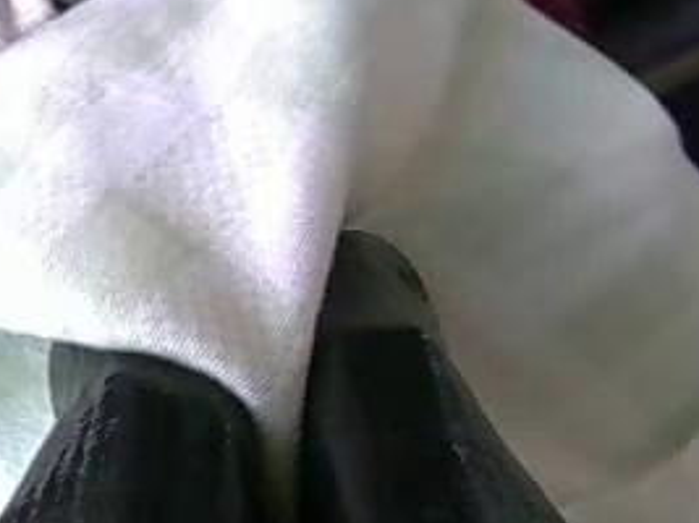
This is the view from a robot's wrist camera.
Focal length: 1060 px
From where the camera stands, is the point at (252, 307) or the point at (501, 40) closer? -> The point at (252, 307), I think.
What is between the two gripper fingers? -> A fold of white cloth is between the two fingers.
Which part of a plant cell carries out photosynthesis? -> The chloroplast
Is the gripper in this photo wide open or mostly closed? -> Mostly closed
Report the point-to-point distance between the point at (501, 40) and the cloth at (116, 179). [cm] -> Close to 6.2 centimeters.
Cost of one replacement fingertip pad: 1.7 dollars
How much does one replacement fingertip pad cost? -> One replacement fingertip pad costs 1.7 dollars.
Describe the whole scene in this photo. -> Two black gripper fingers reach up from the bottom of the view and pinch a fold of white cloth. The cloth spreads across most of the picture, bright on the left and more shaded on the right. Behind it, the upper corners show a blurry background, with dark areas at the top right.
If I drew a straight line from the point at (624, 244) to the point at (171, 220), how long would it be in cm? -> I'd say 6.5 centimeters.
